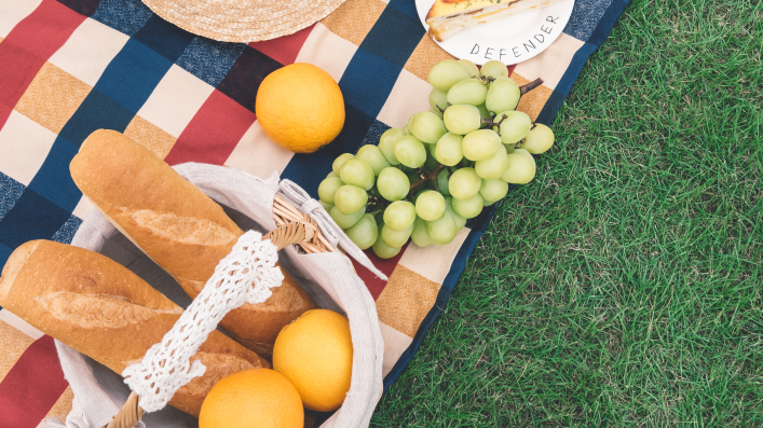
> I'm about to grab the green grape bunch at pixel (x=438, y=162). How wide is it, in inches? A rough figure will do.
Best guess: 4 in.
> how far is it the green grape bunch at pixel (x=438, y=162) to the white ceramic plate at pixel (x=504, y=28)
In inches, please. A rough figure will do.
Close to 7 in.
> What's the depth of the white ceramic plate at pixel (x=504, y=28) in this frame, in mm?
Approximately 781 mm.
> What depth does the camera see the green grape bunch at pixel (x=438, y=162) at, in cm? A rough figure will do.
Roughly 71 cm.
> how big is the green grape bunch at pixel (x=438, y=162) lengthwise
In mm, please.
Roughly 221 mm.
